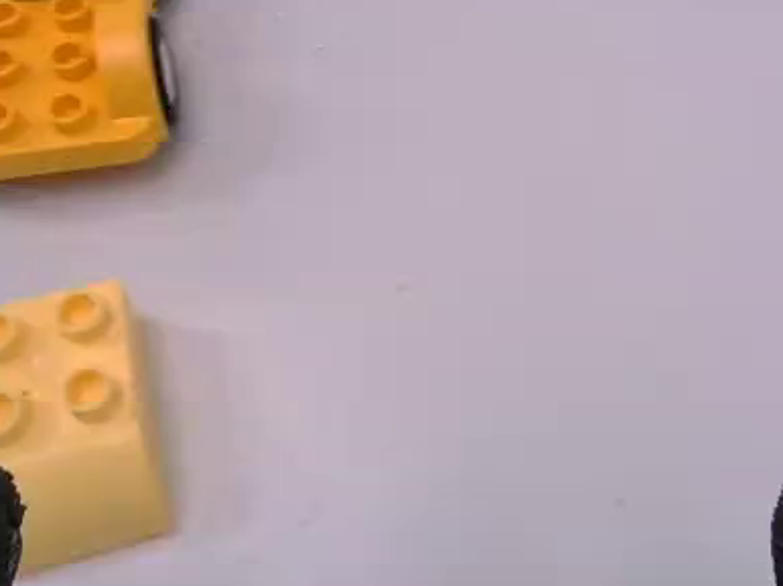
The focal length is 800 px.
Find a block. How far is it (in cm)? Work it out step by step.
Location: (61, 420)
Edge pixels: (31, 298), (83, 559)
Span in the image = √((83 - 31)² + (559 - 298)²) = 266 px
Physical span ≈ 5.1 cm
Distance from the camera = focal length × physical span / span in the image = 800 × 5.1 / 266 = 15.3 cm
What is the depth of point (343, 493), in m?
0.161
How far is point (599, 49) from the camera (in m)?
0.228
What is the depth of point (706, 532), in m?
0.160
